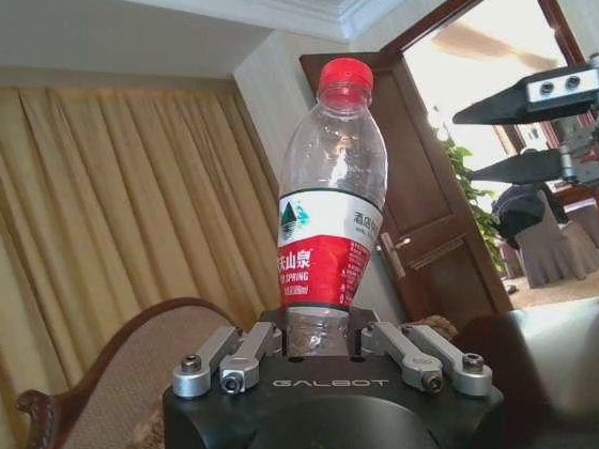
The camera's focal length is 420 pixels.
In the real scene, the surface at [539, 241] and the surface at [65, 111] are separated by 340.2 cm, point to point.
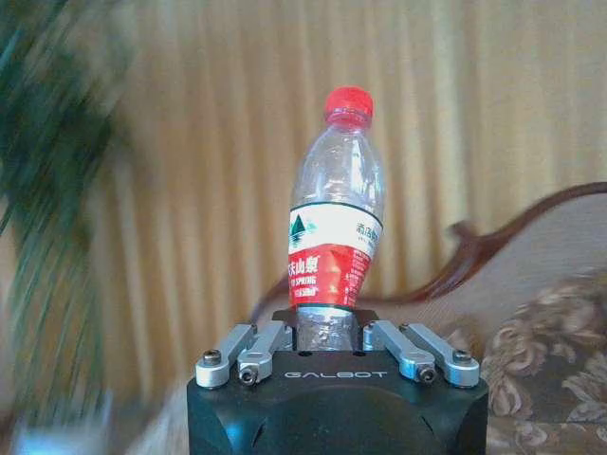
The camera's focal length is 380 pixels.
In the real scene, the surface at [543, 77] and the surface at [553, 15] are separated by 29.2 cm, point to point.
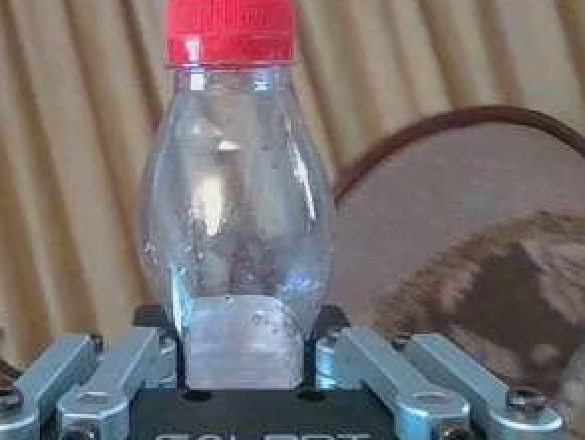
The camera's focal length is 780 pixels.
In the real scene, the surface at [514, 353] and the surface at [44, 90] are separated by 144.7 cm, point to point.
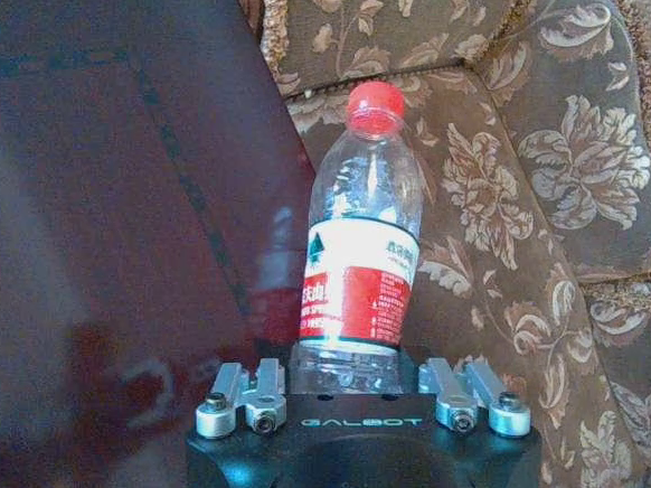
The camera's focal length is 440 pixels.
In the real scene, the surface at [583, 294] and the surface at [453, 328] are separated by 49.6 cm, point to point.
